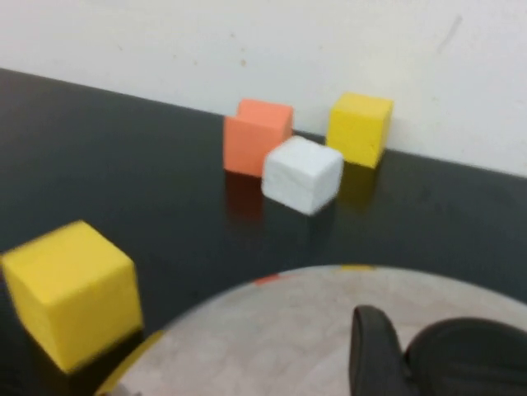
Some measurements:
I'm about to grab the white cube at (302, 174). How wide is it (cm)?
The white cube at (302, 174): about 4.9 centimetres.
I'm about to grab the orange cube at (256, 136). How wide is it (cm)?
The orange cube at (256, 136): about 3.7 centimetres.
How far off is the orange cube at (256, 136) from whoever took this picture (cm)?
Maybe 30.8 centimetres.
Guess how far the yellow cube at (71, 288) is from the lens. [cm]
17.5 centimetres or so.
